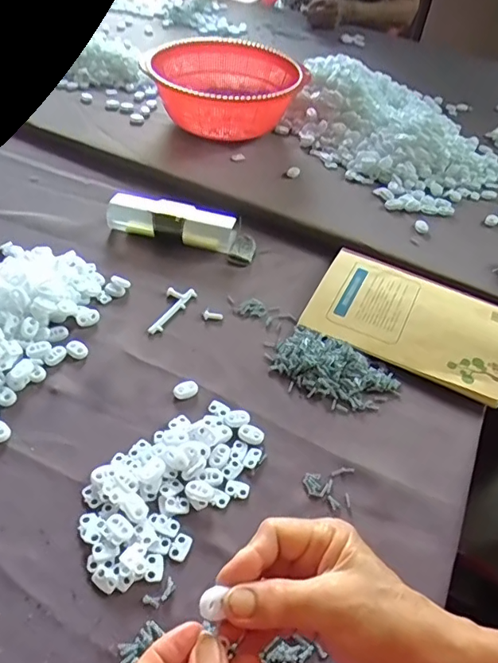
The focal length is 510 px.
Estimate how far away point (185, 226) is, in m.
0.59
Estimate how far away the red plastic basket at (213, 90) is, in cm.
81.7
